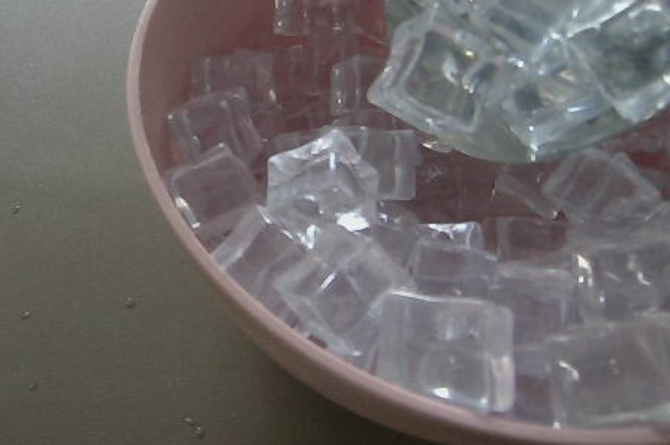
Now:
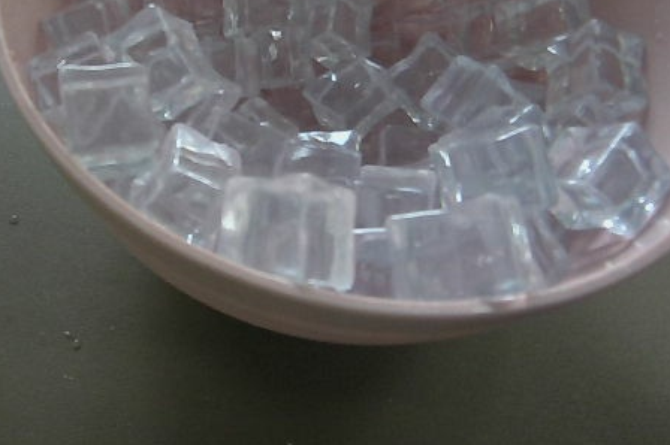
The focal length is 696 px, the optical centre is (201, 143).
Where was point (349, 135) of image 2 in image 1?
[472, 227]
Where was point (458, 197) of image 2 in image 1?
[601, 301]
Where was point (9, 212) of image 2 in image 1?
[125, 295]
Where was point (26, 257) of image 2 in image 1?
[144, 341]
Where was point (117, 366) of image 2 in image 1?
out of view
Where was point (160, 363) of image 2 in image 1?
out of view
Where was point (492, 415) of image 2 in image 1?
out of view
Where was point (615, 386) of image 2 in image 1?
out of view
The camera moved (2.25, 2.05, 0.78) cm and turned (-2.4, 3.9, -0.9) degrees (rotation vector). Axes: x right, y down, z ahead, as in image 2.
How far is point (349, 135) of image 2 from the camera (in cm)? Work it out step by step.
Match in image 1: (472, 227)
Lens distortion: small
With the camera's turn undone = (472, 227) rotated by (2.4, -3.9, 0.9) degrees = (417, 200)
Shift in x = 417 - 349 = 68 px
Pixels from centre = 417 - 201 = 216 px
Depth = (focal length * move right - pixels from centre * move ahead) / shift = (696 * 2.25 - 216 * 0.78) / 68 = (1566 - 168.48) / 68 = 1397.52 / 68 = 20.6 cm
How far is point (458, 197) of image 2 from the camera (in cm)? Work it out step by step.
Match in image 1: (601, 301)
Lens distortion: small
With the camera's turn undone = (601, 301) rotated by (2.4, -3.9, 0.9) degrees = (535, 271)
Shift in x = 535 - 458 = 77 px
Pixels from centre = 535 - 201 = 334 px
Depth = (focal length * move right - pixels from centre * move ahead) / shift = (696 * 2.25 - 334 * 0.78) / 77 = (1566 - 260.52) / 77 = 1305.48 / 77 = 17.0 cm
